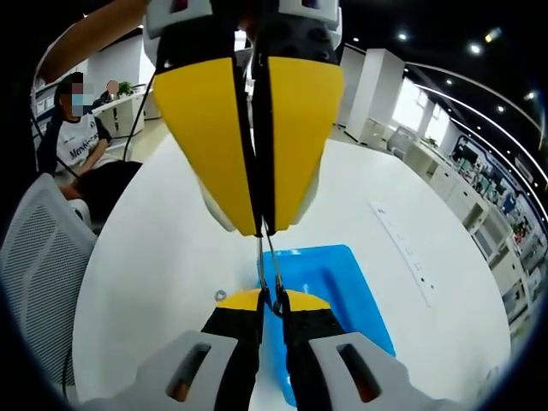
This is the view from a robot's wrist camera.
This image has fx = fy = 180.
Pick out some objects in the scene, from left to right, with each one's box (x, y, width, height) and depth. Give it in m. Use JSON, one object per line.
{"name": "white cabinet", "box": [144, 90, 17, 30], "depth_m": 2.913}
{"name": "small metal nut", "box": [214, 289, 13, 13], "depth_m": 0.196}
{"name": "blue plastic tray", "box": [265, 245, 131, 162], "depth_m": 0.238}
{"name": "gray mesh chair", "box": [387, 126, 30, 34], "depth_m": 2.212}

